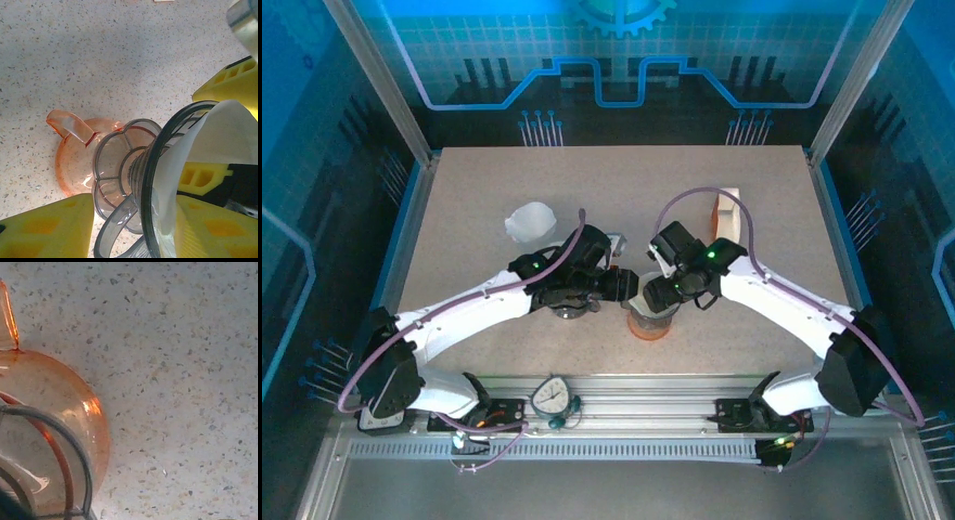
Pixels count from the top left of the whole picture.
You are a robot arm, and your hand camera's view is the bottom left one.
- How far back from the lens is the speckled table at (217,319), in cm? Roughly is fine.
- ~21 cm
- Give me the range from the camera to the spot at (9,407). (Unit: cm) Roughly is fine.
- ~11 cm
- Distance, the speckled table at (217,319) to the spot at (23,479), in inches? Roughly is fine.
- ~6 in
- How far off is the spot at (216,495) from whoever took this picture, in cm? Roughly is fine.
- ~22 cm
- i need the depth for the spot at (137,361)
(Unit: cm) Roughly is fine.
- ~21 cm
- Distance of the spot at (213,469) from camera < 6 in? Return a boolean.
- False
